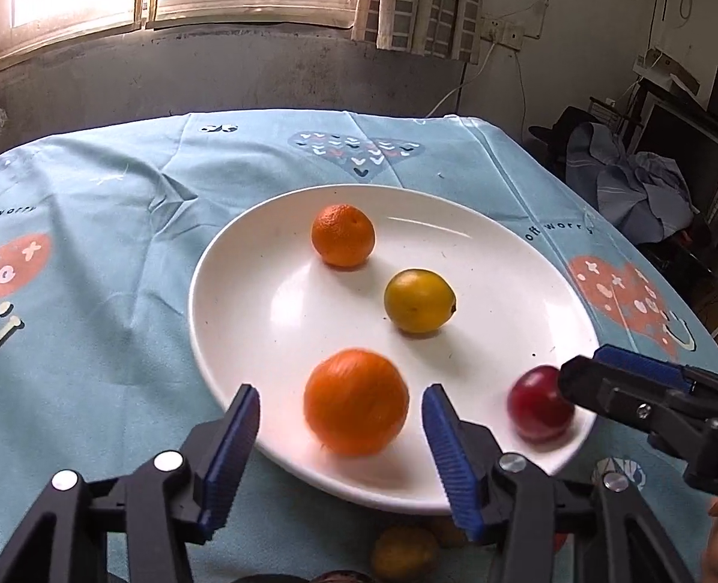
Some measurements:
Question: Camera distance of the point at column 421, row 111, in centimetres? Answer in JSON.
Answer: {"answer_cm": 102.9}

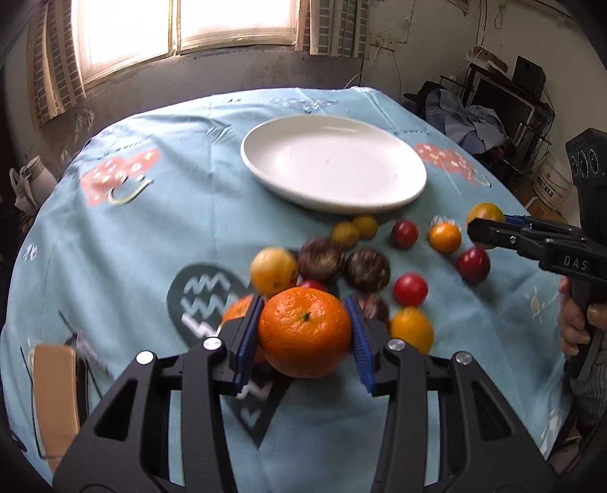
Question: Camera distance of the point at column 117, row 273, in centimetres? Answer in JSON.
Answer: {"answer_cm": 17.5}

